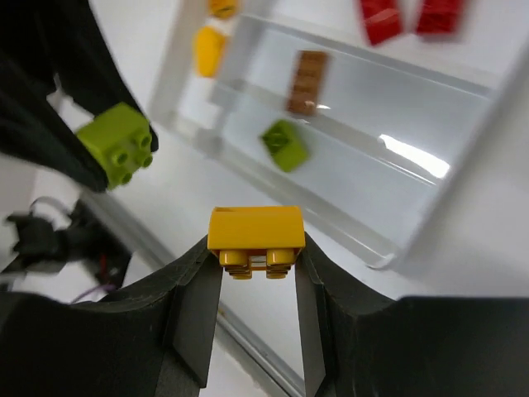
**Please work out how wide the lime green brick at pixel column 118, row 136 is.
A) 2.3in B) 1.2in**
B

**How far does the camera sit from the lime green brick at pixel column 118, row 136?
A) 9.7in B) 6.3in**
B

